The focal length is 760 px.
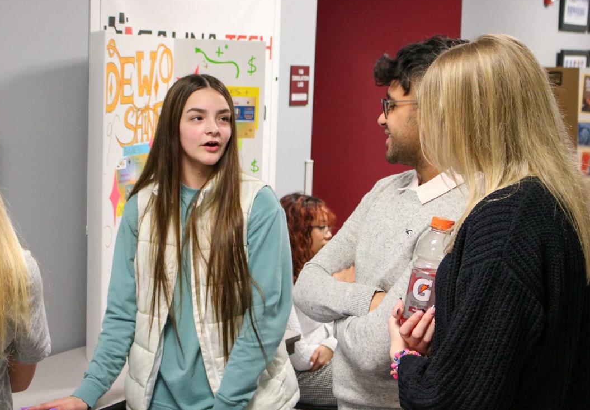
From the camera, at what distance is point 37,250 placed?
2.73 m

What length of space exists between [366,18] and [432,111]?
509 cm

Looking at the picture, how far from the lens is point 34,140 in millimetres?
2657

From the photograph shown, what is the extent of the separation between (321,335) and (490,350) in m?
2.03

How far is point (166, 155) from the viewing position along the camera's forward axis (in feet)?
6.91

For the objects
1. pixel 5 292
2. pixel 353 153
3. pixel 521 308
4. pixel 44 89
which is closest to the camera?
pixel 521 308

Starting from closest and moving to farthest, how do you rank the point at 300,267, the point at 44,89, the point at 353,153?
the point at 44,89
the point at 300,267
the point at 353,153

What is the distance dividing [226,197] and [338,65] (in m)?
4.36

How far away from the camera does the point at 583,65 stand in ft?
28.7

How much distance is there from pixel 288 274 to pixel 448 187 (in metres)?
0.55

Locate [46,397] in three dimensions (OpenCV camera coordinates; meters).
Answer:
(-0.77, 0.60, 2.37)

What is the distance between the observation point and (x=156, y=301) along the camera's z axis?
2.02 m

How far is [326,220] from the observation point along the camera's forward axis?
3.32m

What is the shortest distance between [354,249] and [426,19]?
4481 millimetres

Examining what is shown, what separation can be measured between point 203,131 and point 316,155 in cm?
432

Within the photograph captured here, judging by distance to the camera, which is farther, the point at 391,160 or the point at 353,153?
the point at 353,153

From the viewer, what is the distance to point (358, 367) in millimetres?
1837

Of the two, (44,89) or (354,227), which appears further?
(44,89)

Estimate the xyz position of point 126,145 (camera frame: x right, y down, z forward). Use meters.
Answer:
(-0.59, -0.21, 2.66)

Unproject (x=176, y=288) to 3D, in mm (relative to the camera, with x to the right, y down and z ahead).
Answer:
(-316, 221, 2030)

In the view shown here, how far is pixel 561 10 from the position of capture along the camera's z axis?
322 inches

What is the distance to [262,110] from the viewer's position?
3.04m

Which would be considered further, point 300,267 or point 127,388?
point 300,267
